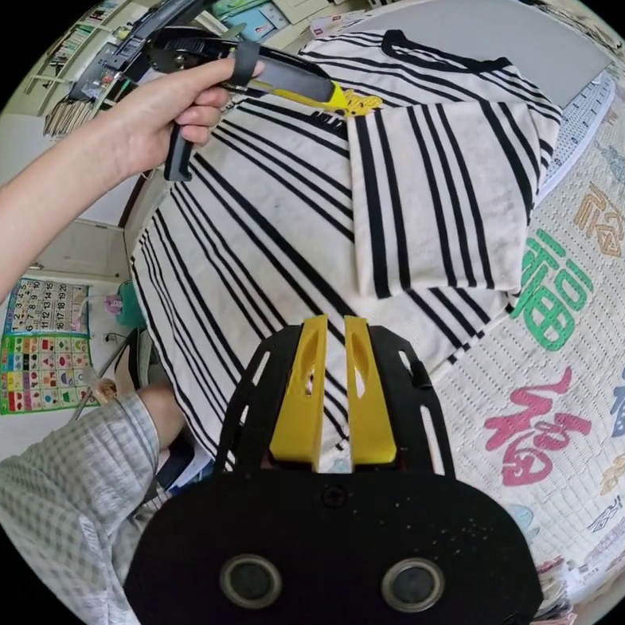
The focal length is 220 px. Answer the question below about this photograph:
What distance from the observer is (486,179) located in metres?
0.140

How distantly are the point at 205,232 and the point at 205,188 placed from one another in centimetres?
8.2

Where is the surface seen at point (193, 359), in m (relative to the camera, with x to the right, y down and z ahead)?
(-0.167, 0.062, 0.287)

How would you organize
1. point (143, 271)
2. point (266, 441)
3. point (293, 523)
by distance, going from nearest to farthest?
point (293, 523) → point (266, 441) → point (143, 271)

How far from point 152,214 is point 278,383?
1.752 feet

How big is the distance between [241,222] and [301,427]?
249 millimetres

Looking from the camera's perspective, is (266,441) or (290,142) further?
(290,142)

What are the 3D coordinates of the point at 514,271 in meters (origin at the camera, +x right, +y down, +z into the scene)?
(0.156, -0.035, 0.129)

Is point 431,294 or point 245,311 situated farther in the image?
point 245,311

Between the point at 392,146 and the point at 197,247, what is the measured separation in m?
0.272

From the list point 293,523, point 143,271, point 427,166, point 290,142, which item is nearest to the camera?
point 293,523

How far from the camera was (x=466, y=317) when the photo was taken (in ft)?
0.502

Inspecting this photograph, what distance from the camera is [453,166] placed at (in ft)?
0.501

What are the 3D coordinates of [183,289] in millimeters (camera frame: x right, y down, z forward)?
(-189, -35, 302)

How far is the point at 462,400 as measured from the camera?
0.492ft

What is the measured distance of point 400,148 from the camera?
0.575 ft

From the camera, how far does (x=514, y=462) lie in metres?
0.117

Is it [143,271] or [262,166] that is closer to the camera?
[262,166]

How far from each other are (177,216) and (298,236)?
26.5 centimetres

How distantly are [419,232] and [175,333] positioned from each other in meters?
0.342

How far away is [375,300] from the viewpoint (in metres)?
0.184

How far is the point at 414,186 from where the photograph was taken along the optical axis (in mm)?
170

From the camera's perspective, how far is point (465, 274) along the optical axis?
150mm
